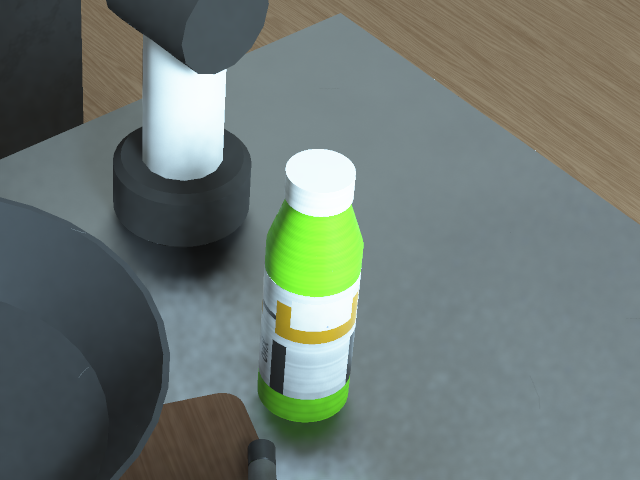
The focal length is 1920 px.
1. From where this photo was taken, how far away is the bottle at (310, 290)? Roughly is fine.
832 mm
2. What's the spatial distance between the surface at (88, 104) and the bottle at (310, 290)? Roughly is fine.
1508 mm
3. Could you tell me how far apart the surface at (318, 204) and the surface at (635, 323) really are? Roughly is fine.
219 mm
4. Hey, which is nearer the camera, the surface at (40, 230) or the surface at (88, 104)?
the surface at (40, 230)
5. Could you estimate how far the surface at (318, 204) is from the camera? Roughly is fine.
809 mm
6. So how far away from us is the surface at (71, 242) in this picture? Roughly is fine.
907 mm
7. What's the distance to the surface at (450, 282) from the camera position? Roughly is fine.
966 mm
